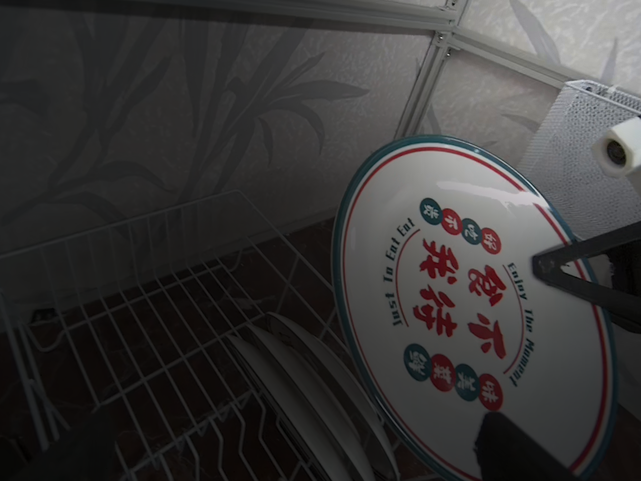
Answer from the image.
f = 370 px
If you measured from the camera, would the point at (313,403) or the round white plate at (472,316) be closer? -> round white plate at (472,316)
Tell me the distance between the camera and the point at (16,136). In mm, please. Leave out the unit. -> 377
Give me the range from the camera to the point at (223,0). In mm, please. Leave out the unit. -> 405
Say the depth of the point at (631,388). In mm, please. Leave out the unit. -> 701
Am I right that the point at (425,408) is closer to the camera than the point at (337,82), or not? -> Yes.
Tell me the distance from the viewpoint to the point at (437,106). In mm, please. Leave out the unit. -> 819
